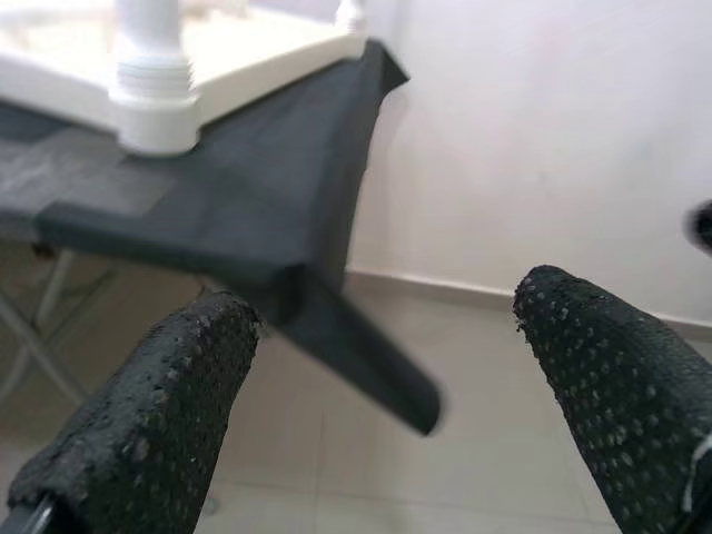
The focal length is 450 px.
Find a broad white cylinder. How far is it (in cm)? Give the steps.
Pixel: (154, 100)
Edges: (116, 77), (190, 77)
Size in pixels = 190 − 116 = 74 px
Real size ≈ 4.5 cm
Depth = focal length × real size / size in pixels = 450 × 4.5 / 74 = 27.4 cm
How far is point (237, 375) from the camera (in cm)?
8.9
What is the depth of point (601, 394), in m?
0.073
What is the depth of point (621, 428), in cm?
6.8
